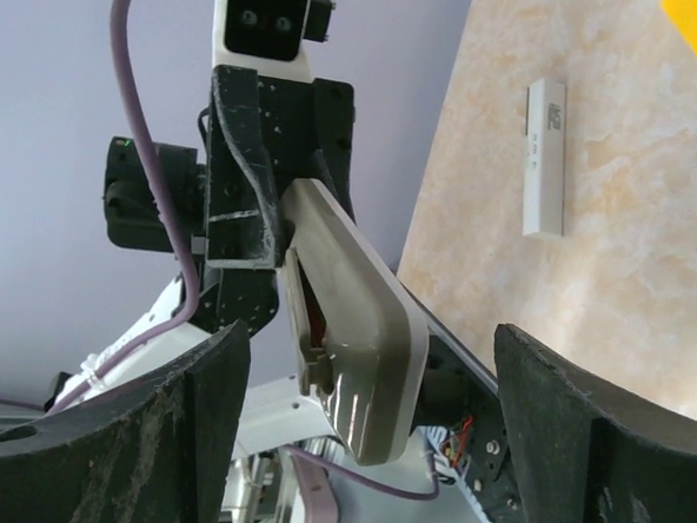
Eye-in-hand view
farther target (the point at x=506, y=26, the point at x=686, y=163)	The point at x=506, y=26.
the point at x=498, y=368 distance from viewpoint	14cm.
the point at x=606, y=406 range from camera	8cm.
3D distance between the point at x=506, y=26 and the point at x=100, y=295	64cm.
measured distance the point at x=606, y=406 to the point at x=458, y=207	57cm.
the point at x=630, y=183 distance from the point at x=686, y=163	5cm.
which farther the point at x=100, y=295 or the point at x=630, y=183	The point at x=100, y=295.
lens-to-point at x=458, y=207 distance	64cm.
